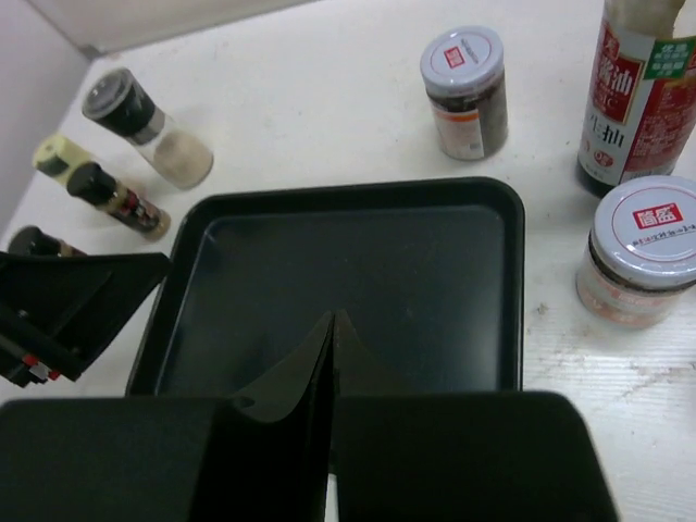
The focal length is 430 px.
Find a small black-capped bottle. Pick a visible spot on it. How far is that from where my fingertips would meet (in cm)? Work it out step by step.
Where the fingertips would meet: at (335, 320), depth ≈ 14.9 cm
Small black-capped bottle: at (90, 184), depth ≈ 41.0 cm
Ahead = object depth - fingertip depth = 41.0 - 14.9 = 26.1 cm
Right of the fingertips ≈ -24.6 cm
Down from the fingertips ≈ -9.7 cm
Straight-line distance = sqrt(ahead^2 + right^2 + down^2) = sqrt(26.1^2 + (-24.6)^2 + (-9.7)^2) = 37.2 cm
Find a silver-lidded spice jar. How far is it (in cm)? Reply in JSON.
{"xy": [462, 70], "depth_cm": 31.2}
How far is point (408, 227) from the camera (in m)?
0.385
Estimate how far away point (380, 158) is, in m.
0.429
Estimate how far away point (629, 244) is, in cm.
22.4
